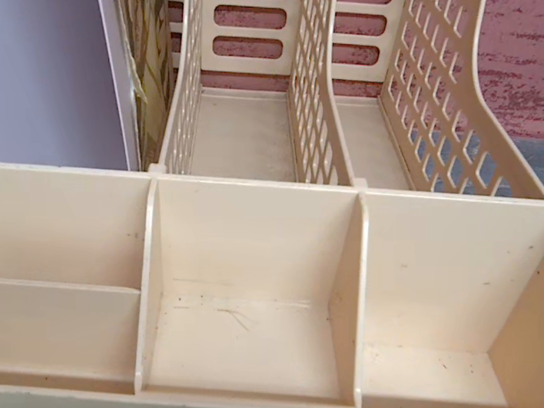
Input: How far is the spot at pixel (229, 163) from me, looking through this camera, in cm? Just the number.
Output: 37.6
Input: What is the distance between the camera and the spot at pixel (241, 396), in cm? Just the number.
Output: 20.4
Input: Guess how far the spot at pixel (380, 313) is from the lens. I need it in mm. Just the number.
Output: 248
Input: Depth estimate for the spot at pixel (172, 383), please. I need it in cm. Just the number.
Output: 20.3
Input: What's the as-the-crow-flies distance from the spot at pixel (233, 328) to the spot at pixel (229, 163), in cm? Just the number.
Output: 16.9
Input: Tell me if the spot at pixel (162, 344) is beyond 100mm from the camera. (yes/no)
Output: yes
